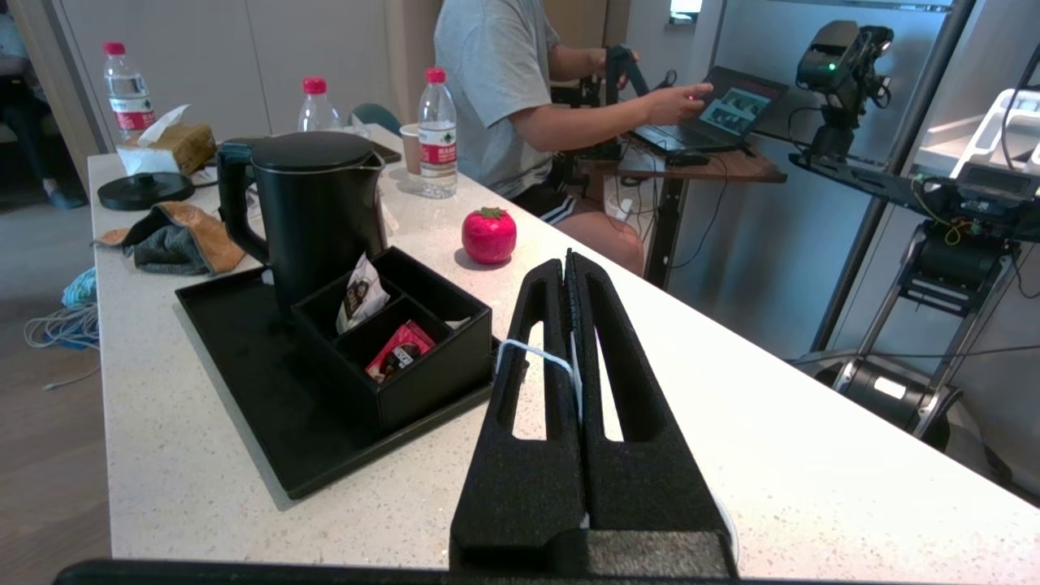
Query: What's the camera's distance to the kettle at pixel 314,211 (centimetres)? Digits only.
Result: 51.3
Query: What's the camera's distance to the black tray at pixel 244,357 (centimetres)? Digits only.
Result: 53.5
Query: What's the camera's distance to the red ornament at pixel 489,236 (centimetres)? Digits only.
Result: 69.4
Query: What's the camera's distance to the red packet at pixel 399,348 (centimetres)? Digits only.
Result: 47.9
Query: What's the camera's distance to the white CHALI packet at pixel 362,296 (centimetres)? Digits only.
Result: 50.3
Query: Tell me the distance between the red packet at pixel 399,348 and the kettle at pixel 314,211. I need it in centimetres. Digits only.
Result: 16.3
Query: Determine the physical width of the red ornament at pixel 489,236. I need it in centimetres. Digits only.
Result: 7.4
